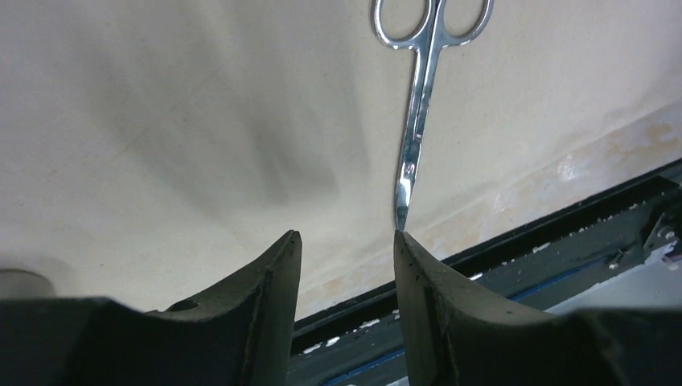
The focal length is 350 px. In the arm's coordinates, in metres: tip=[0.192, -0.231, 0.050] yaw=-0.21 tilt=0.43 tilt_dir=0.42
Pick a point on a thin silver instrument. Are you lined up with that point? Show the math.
Thin silver instrument: pixel (432, 38)
Spot straight below the gripper: (323, 196)
Error right in the image ≈ 0.048 m
Error up in the image ≈ 0.072 m
Image right, in the arm's axes = (cos(yaw), sin(yaw)) = (cos(-0.21), sin(-0.21)) = (0.978, -0.208)
Image up, in the arm's axes = (-sin(yaw), cos(yaw)) = (0.208, 0.978)
Move = error right · image right + error up · image up = 0.048 · (0.978, -0.208) + 0.072 · (0.208, 0.978) = (0.062, 0.060) m
Target = tip + move = (0.192, -0.231) + (0.062, 0.060) = (0.254, -0.171) m
Length of the move = √(0.062² + 0.060²) = 0.086 m
Lined up (within 0.02 m)? 0.086 ≥ 0.02, so no
